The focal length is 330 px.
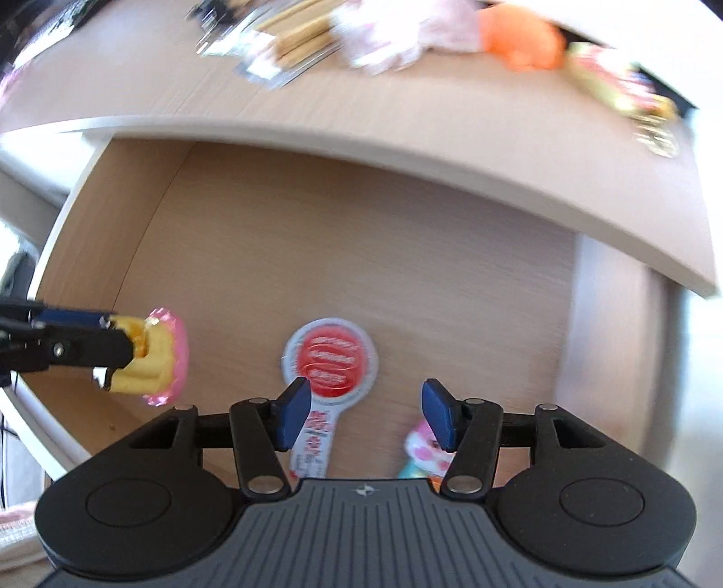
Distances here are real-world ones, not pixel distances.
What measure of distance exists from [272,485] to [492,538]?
40 millimetres

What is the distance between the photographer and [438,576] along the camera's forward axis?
0.118 ft

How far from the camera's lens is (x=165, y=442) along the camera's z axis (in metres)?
0.073

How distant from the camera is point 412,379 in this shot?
23.5 cm

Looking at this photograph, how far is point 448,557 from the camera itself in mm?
40

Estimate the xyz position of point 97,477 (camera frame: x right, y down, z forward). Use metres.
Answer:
(-0.054, 0.035, 0.046)

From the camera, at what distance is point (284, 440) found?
0.094 meters

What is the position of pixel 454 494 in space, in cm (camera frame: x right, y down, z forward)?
(1.6, 3.5, 5.5)

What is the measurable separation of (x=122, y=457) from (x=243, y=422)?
0.034m

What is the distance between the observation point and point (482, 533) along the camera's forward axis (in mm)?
44

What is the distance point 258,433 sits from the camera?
7.6 centimetres

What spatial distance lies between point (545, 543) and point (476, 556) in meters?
0.012

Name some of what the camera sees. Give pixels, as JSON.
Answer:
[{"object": "cake", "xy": [155, 360]}]

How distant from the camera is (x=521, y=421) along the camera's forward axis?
0.279 feet
